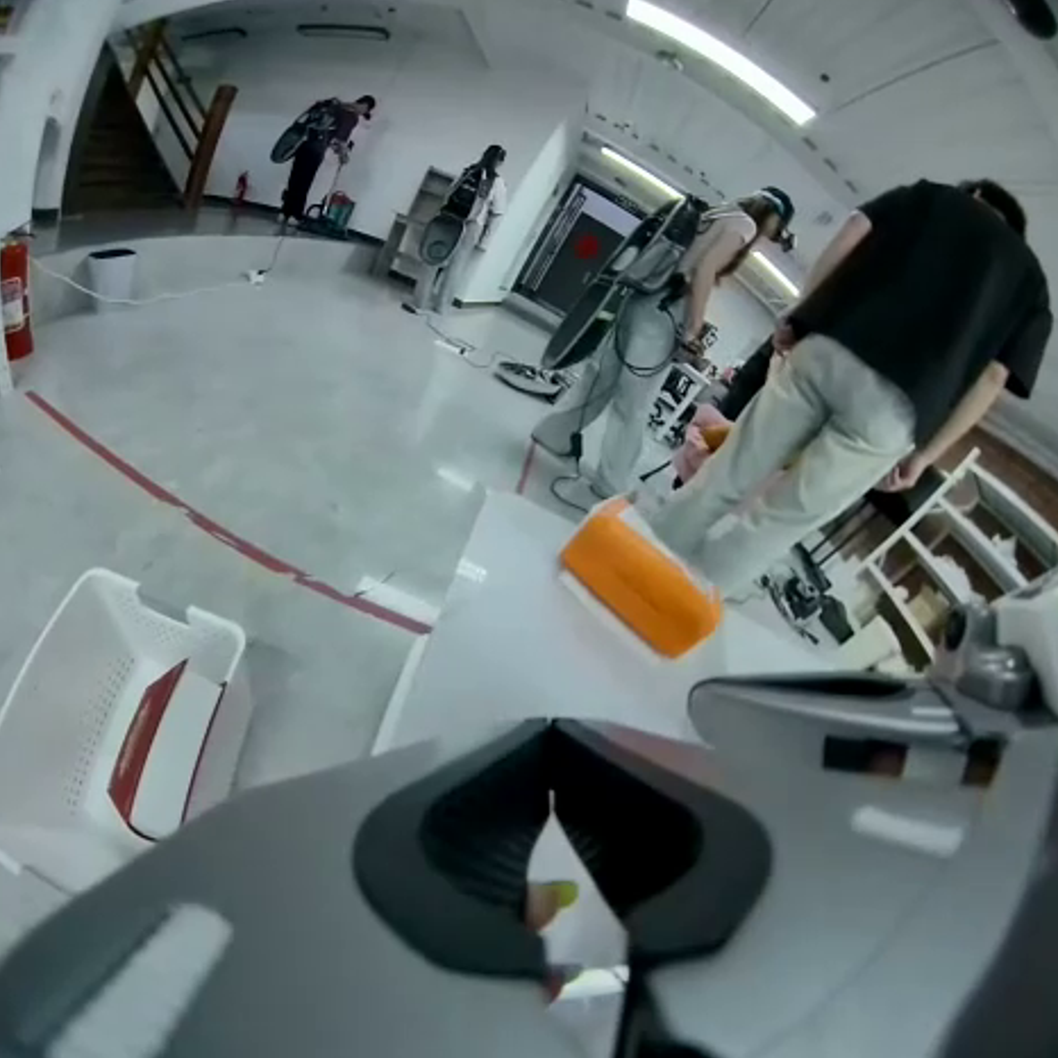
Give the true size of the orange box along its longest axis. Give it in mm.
153
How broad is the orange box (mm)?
81
